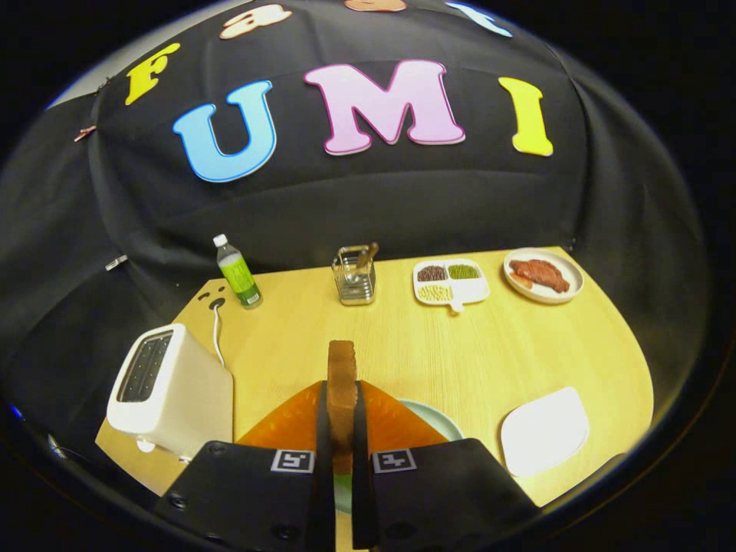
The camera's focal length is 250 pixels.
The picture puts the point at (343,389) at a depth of 11.4 cm.
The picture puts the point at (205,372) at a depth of 26.4 cm.
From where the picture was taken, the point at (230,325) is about 49.4 cm away.
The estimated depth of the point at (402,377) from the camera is 34.7 cm.
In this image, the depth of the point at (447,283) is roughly 50.1 cm.
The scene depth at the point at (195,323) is 51.0 cm.
